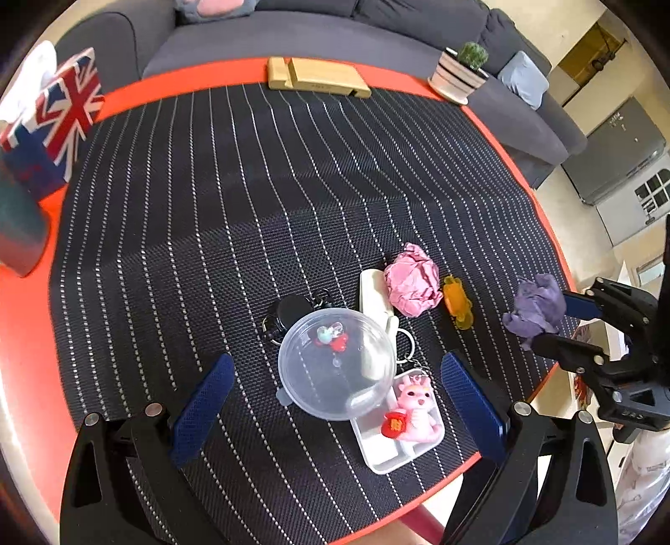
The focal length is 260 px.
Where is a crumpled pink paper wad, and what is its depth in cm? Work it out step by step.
Pixel: (412, 279)
Edges: (394, 307), (433, 261)
Span in the image = √((433 − 394)² + (307 − 261)²) = 60 px
Physical span ≈ 3.8 cm
Distance from the camera = focal length × physical span ÷ span in the image = 260 × 3.8 ÷ 60 = 16.5 cm
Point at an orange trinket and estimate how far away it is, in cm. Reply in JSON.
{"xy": [458, 302], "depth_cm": 18.1}
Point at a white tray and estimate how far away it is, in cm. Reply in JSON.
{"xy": [390, 455], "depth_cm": 13.0}
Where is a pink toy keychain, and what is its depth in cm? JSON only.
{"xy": [416, 407], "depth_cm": 13.0}
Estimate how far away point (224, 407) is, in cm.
12.6
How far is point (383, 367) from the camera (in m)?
0.132
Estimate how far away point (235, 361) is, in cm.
13.6
